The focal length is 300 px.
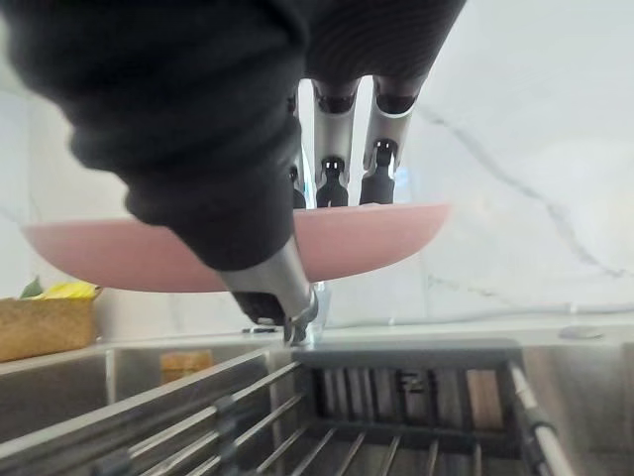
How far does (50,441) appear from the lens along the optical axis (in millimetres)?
108

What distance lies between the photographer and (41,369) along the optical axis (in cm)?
44.6

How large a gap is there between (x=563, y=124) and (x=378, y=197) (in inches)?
14.16

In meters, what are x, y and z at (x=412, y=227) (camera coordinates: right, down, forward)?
(0.041, -0.009, 0.120)

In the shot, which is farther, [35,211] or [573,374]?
[35,211]

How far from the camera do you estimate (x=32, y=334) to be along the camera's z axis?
54.0 cm

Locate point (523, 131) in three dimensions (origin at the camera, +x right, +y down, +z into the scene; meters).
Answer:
(0.277, -0.155, 0.391)

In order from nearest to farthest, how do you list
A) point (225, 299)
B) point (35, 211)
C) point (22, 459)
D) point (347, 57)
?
point (347, 57)
point (22, 459)
point (225, 299)
point (35, 211)

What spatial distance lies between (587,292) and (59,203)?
1037 mm

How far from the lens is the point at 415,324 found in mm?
420

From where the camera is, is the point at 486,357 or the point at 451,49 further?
the point at 451,49

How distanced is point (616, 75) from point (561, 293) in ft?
0.885

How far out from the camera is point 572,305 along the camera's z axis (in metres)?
0.340

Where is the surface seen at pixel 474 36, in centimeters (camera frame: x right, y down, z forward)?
(23.5, -30.9, 43.0)

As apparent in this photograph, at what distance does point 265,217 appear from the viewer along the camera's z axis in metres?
0.066

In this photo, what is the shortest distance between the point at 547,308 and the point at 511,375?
0.679ft

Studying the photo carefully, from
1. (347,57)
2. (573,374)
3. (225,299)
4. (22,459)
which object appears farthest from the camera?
(225,299)

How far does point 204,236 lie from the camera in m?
0.063

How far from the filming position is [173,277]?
10.7 centimetres

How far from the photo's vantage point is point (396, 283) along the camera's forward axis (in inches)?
17.37

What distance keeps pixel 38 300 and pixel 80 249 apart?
60.6cm

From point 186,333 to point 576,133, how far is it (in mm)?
689
